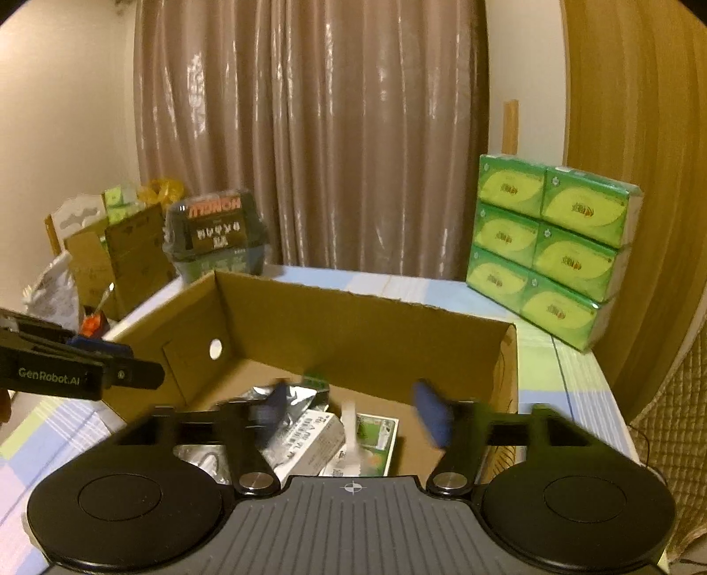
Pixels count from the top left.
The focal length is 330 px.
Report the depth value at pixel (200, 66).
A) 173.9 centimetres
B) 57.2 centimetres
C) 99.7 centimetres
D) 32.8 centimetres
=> C) 99.7 centimetres
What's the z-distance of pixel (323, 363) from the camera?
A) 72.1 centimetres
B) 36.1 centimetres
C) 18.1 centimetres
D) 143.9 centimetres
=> B) 36.1 centimetres
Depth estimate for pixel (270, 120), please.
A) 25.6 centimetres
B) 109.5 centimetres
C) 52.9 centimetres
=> B) 109.5 centimetres
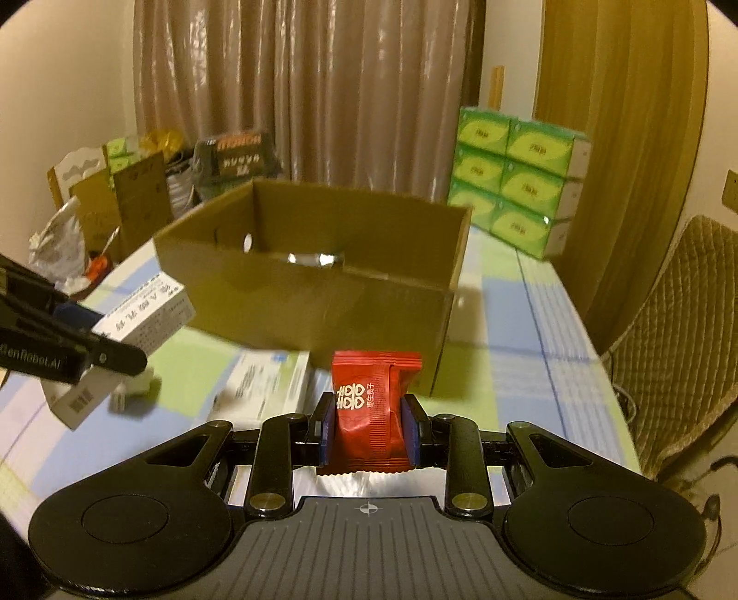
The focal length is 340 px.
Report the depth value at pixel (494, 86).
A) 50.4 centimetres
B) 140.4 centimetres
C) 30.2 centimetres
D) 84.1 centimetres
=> D) 84.1 centimetres
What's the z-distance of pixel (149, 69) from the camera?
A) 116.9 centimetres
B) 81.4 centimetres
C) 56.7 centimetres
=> A) 116.9 centimetres
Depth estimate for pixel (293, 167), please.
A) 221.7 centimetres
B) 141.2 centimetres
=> B) 141.2 centimetres
